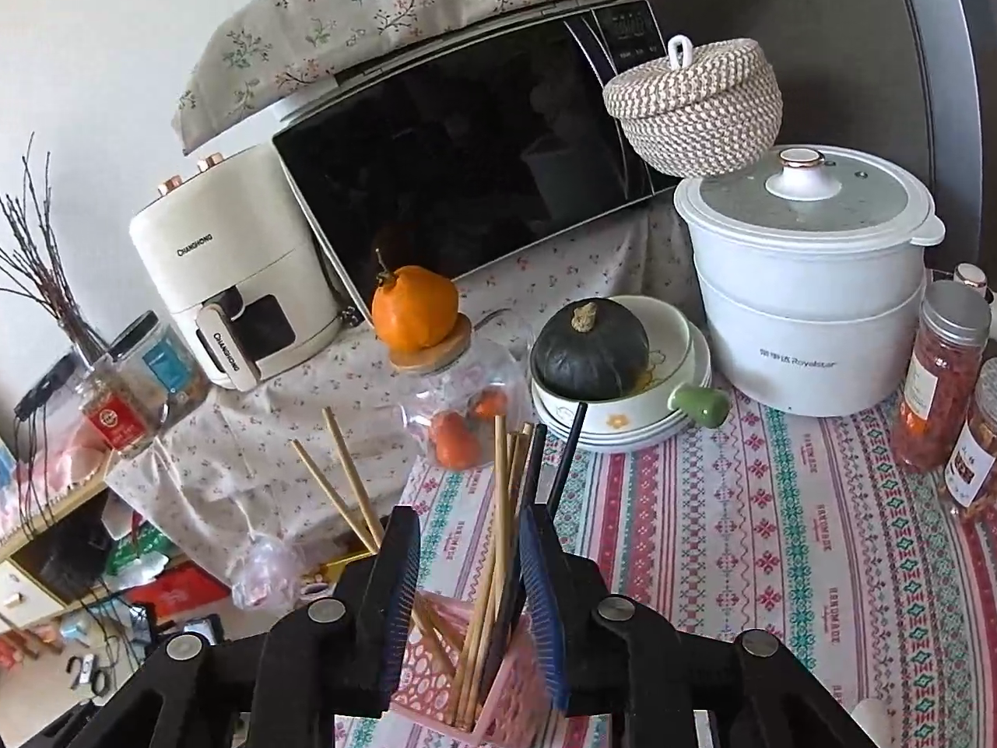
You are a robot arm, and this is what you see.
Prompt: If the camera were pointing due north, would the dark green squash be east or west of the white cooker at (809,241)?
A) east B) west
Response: B)

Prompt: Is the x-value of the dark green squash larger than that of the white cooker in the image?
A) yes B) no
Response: B)

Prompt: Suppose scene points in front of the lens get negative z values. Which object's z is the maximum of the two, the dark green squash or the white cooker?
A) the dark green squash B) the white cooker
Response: B)

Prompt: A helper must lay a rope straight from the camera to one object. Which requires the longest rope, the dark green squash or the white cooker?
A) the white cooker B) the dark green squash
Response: B)

